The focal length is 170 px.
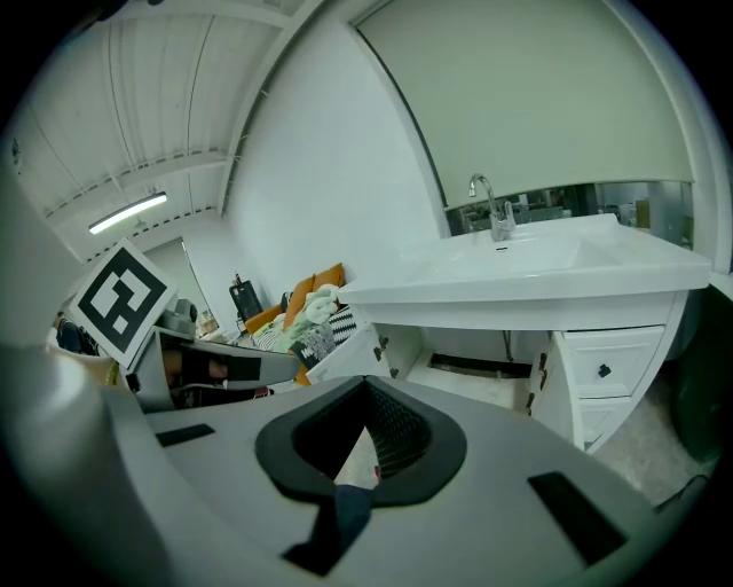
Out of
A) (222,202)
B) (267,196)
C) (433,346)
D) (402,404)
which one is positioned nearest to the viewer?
(402,404)

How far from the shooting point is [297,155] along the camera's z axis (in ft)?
3.712

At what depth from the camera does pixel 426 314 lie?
458mm

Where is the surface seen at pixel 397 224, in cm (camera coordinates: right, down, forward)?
(17.9, -37.0, 89.8)

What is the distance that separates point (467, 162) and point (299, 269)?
1700 millimetres

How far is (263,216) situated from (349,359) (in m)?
2.127

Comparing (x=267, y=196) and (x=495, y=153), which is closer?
(x=495, y=153)

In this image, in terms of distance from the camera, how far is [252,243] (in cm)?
248.8

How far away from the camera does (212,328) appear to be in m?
2.974

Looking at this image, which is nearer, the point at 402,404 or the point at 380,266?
the point at 402,404

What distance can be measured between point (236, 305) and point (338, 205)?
2.674 meters

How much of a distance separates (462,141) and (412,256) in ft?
2.178

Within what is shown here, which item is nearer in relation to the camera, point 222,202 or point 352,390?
point 352,390

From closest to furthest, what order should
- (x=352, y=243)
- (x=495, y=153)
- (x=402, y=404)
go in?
(x=402, y=404), (x=495, y=153), (x=352, y=243)

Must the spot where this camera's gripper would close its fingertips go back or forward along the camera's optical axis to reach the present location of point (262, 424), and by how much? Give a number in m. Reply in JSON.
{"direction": "back", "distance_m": 0.055}

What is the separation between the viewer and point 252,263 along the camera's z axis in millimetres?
2863

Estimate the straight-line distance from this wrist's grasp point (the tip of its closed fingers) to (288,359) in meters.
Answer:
0.078

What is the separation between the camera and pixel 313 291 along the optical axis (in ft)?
4.696

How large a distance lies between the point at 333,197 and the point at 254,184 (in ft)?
4.890

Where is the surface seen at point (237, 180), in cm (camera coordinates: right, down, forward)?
(-197.5, -172.5, 203.6)

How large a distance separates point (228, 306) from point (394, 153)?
4.076m

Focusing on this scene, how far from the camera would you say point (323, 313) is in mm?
1014

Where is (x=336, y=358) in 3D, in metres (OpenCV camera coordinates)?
(-0.089, 0.204, 0.507)

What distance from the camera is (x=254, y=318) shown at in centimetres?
200.6

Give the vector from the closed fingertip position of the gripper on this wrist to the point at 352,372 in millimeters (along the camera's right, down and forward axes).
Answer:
(-37, 219, 446)

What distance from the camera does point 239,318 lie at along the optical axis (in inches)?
126.17

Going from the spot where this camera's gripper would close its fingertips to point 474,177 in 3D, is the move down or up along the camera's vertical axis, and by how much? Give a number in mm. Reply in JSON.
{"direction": "up", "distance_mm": 446}
